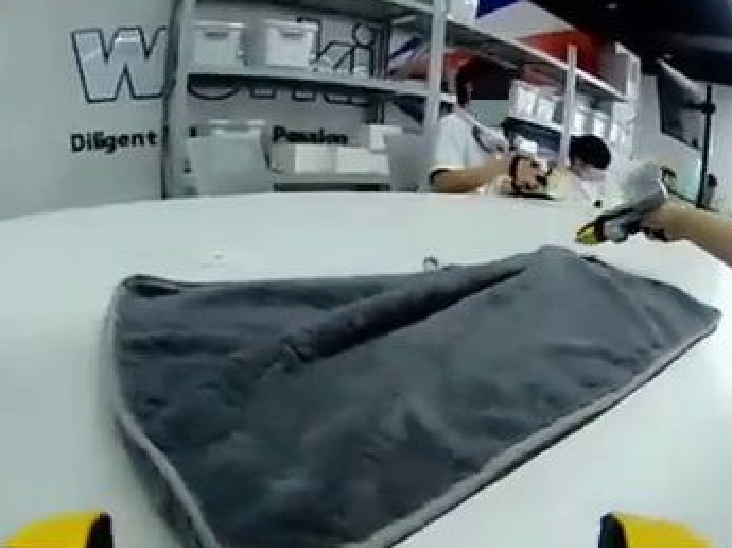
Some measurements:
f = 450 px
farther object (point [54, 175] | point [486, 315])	Point [54, 175].
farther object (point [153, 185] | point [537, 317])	Point [153, 185].
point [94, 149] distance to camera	2.2 meters.
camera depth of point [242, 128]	2.3 meters.
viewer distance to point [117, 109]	2.2 meters.
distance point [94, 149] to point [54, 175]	0.3 meters.
